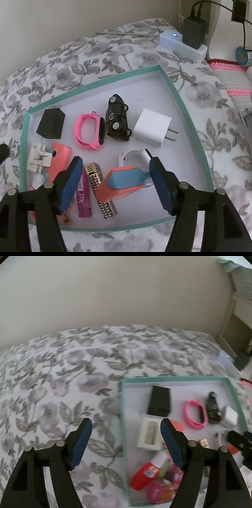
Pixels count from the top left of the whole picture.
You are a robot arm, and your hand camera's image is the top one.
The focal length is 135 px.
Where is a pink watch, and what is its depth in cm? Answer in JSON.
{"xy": [90, 131], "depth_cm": 22.0}
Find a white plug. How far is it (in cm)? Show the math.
Position in the image: (153, 127)
Endpoints: (150, 143), (162, 114)
Size in pixels = √((162 − 150)² + (143 − 114)²) = 31 px
Physical size ≈ 4.2 cm
Distance from the camera = focal length × physical size / size in pixels = 135 × 4.2 / 31 = 18.3 cm
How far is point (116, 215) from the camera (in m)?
0.15
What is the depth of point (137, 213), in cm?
15.0
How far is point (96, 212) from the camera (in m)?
0.16
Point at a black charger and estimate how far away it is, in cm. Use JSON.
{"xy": [51, 123], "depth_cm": 21.4}
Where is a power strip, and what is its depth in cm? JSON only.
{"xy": [179, 47], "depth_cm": 24.2}
